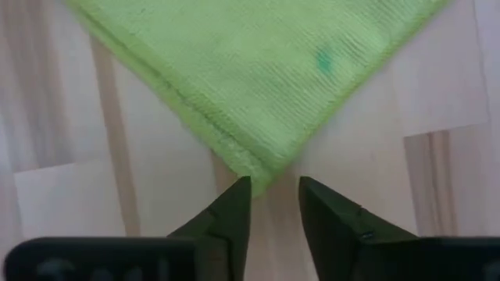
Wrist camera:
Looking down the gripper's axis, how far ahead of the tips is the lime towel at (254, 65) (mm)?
19 mm
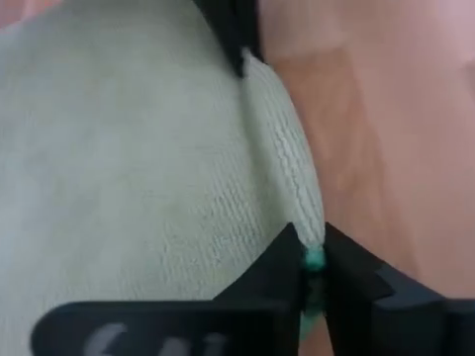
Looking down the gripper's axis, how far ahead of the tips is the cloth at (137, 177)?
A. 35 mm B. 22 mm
A. 35 mm
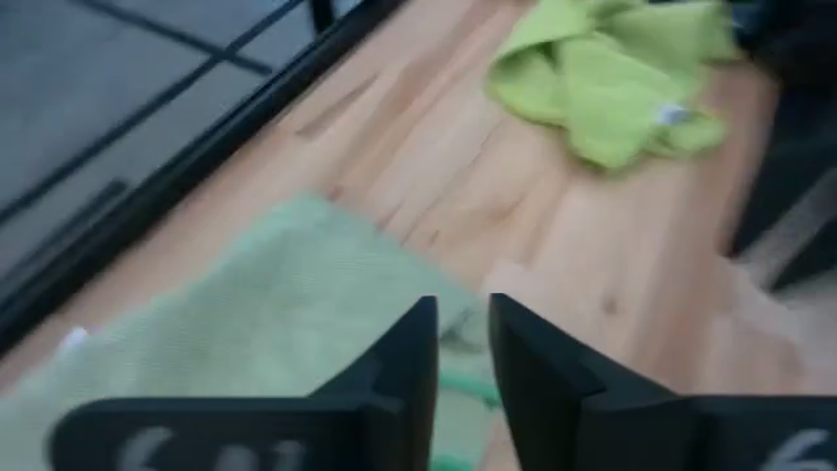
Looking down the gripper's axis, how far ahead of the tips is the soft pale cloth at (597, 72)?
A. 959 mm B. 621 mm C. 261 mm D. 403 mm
C. 261 mm
